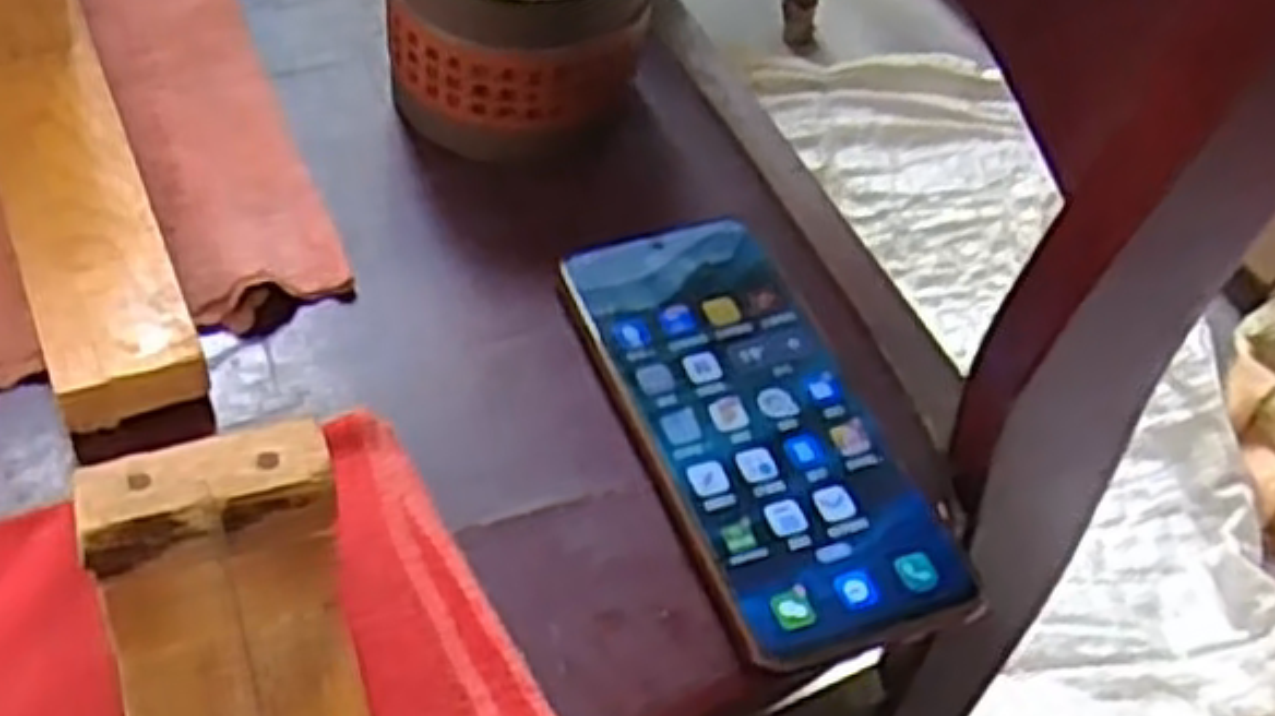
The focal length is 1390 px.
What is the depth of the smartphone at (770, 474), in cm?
44.5
